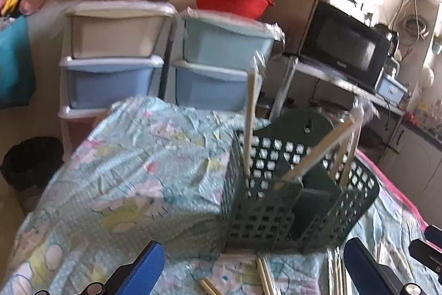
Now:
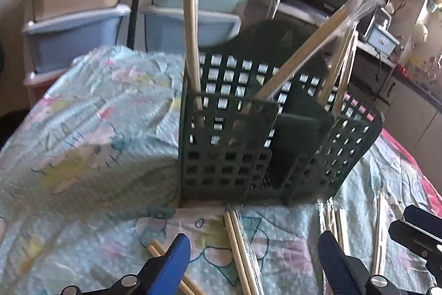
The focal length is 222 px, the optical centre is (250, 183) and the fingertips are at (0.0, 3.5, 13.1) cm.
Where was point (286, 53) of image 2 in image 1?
[307, 136]
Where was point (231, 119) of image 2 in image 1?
[269, 194]
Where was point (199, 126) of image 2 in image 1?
[244, 197]
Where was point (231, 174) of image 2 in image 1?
[264, 231]
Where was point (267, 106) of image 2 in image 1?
[294, 185]
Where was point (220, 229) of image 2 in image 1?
[253, 271]
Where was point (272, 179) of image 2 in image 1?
[292, 234]
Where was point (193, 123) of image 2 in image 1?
[240, 195]
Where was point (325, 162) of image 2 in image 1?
[334, 221]
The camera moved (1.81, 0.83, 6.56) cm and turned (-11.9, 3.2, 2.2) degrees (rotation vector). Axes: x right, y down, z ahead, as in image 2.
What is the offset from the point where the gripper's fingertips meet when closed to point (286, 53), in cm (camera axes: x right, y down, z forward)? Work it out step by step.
In image 1: (307, 136)
Lens distortion: too large to triangulate
Depth by eye: about 18.0 cm
Right of the camera: about 3.3 cm
Down from the camera: about -12.2 cm
From the fingertips = (right, down, depth) - fingertips = (3.3, -12.2, 18.0) - (0.0, 3.5, 13.1) = (3.3, -15.7, 4.9) cm
Would the fingertips close on that exact spot? no
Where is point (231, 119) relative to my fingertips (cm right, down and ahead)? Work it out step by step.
In image 1: (269, 194)
Lens distortion: small
With the camera's turn undone = (269, 194) rotated by (11.9, -3.2, -2.2) degrees = (256, 147)
Parallax in y = 147 - 119 = 28 px
Pixels from centre = 147 - 183 = -36 px
Depth = (focal length * move down - pixels from centre * move ahead) / parallax = (222 * 0.83 - (-36) * 6.56) / 28 = (184.26 - (-236.16)) / 28 = 420.42 / 28 = 15.0 cm
Right of the camera: about -1.3 cm
Down from the camera: about -4.5 cm
From the fingertips = (right, down, depth) - fingertips = (-1.3, -4.5, 15.0) - (0.0, 3.5, 13.1) = (-1.3, -8.0, 1.9) cm
Would the fingertips close on that exact spot? no
